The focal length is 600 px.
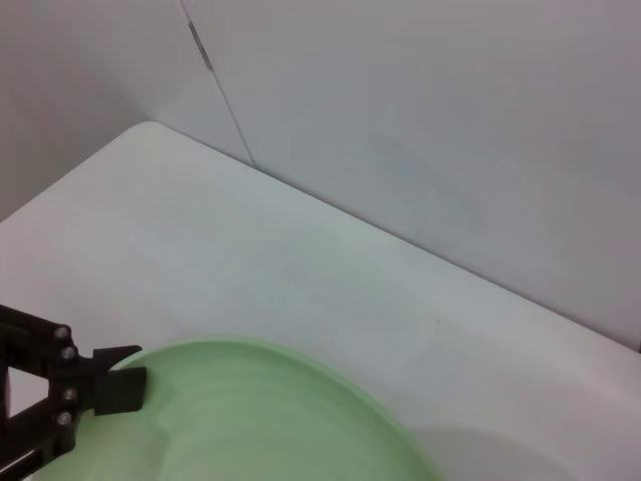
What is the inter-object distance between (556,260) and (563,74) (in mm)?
142

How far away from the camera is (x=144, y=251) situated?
59.7 cm

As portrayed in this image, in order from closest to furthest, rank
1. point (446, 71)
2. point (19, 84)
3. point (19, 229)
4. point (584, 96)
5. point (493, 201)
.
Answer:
point (584, 96), point (446, 71), point (493, 201), point (19, 229), point (19, 84)

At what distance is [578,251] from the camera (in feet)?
1.244

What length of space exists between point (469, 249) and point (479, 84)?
0.156m

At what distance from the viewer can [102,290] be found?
22.54 inches

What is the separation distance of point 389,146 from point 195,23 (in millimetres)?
212

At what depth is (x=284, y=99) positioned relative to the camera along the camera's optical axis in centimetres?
50.4

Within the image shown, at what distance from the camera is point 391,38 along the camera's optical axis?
366 mm

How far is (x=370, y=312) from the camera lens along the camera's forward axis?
479mm

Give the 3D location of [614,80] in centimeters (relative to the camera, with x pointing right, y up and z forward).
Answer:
(13.2, 7.4, 28.2)

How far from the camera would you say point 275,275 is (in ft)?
1.744

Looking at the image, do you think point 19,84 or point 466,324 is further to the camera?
point 19,84

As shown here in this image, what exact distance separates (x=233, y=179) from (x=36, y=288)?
0.722 feet

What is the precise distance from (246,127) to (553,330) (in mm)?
338

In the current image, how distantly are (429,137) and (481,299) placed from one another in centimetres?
13.6

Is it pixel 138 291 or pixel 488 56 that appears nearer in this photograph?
pixel 488 56

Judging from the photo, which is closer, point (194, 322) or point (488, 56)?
point (488, 56)

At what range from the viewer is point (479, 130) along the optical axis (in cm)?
36.7

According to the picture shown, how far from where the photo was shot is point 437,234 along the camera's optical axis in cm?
48.1

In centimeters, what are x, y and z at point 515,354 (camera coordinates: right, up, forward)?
(13.1, -7.8, 42.5)

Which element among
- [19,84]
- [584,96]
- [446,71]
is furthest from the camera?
[19,84]

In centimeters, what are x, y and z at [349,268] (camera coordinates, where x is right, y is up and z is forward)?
(1.9, -2.2, 51.7)
